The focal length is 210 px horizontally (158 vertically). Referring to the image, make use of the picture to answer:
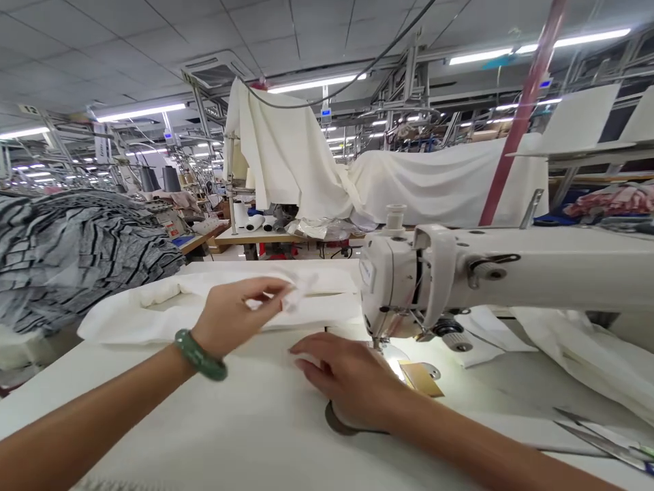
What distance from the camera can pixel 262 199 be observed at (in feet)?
2.559

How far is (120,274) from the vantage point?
16.37 inches

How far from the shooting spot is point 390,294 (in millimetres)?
194

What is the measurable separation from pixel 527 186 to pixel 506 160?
23.7 centimetres

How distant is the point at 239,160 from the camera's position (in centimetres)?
79.3

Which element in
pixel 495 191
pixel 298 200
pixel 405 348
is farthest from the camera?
pixel 298 200

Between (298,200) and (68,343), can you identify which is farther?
(298,200)

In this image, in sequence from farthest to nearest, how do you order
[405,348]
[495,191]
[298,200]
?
[298,200] > [495,191] > [405,348]

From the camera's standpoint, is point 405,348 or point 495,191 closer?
point 405,348

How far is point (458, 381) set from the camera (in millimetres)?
278

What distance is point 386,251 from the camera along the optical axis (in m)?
0.186

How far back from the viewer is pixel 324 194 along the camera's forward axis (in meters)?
0.872

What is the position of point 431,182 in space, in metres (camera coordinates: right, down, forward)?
(0.346, -0.292, 0.821)

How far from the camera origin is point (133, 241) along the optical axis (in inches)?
17.19

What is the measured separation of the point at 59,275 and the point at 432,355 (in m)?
0.689

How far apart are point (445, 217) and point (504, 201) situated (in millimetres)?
162

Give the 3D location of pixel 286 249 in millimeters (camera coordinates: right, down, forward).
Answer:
(-200, 23, 1027)

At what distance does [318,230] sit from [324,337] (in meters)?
0.610

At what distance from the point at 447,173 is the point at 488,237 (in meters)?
0.669

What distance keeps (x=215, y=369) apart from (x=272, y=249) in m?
0.988

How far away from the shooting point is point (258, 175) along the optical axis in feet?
2.443

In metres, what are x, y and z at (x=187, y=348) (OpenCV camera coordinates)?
(-0.121, 0.120, 0.166)
